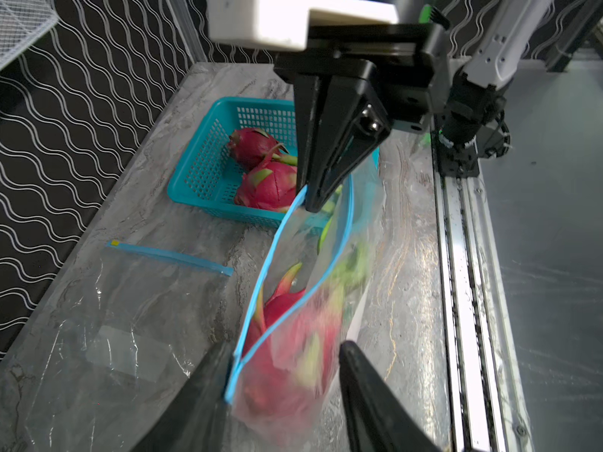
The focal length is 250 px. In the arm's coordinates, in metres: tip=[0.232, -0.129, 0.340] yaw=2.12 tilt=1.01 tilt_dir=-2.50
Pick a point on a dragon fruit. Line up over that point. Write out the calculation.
Dragon fruit: at (266, 190)
Going straight down, the gripper lands at: (319, 370)
Offset right in the image ≈ -0.072 m
Offset up in the image ≈ 0.255 m
Image right, in the arm's axes = (cos(yaw), sin(yaw)) = (cos(2.12), sin(2.12)) = (-0.522, 0.853)
Image up, in the arm's axes = (-sin(yaw), cos(yaw)) = (-0.853, -0.522)
Move = offset right × image right + offset up × image up = -0.072 × (-0.522, 0.853) + 0.255 × (-0.853, -0.522) = (-0.180, -0.195) m
Target = tip + move = (0.232, -0.129) + (-0.180, -0.195) = (0.052, -0.324) m
Distance to move = √((-0.180)² + (-0.195)²) = 0.265 m
Already lined up (within 0.02 m)? 0.265 ≥ 0.02, so no
